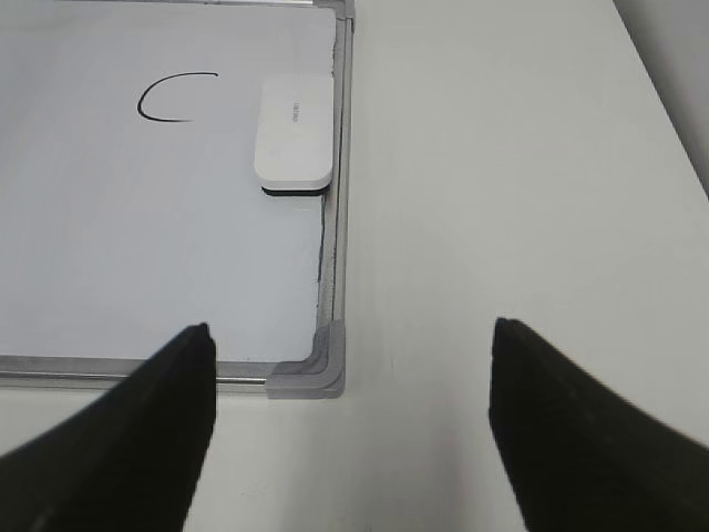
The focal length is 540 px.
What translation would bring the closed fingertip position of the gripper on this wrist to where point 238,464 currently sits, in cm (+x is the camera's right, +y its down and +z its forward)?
(-6.7, 10.0, 19.3)

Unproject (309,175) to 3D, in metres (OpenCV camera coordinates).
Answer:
(-0.036, -0.053, 0.413)

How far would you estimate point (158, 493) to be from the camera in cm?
8.8

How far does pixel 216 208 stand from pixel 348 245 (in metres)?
0.106

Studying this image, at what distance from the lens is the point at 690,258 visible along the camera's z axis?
0.409 meters

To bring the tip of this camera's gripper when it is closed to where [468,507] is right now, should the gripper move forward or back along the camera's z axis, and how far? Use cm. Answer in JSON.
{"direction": "forward", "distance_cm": 18.0}

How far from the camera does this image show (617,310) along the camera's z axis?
1.245 feet

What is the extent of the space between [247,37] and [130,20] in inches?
4.96

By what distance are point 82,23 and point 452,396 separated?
520mm

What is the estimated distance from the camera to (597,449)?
0.077m

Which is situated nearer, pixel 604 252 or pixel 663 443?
pixel 663 443

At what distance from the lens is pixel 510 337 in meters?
0.110

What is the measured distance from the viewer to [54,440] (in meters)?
0.075

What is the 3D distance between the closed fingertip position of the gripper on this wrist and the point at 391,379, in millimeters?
233

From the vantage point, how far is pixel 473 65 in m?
0.545

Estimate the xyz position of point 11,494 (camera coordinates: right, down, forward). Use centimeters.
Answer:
(-3.9, 2.8, 6.2)

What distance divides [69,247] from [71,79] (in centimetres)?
20.2

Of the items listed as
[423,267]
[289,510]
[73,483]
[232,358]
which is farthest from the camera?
[423,267]

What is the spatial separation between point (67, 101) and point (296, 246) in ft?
0.879

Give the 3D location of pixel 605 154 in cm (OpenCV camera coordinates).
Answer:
(21.5, -7.9, 47.4)

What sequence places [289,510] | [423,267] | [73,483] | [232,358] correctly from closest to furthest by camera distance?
[73,483]
[289,510]
[232,358]
[423,267]

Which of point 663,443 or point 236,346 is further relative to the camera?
point 236,346

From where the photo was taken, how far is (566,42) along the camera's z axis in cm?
57.3

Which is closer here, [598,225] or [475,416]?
[475,416]

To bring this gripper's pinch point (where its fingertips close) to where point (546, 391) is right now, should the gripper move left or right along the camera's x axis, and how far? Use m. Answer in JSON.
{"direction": "right", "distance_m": 0.033}

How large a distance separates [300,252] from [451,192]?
0.137 metres

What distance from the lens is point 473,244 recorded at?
411mm
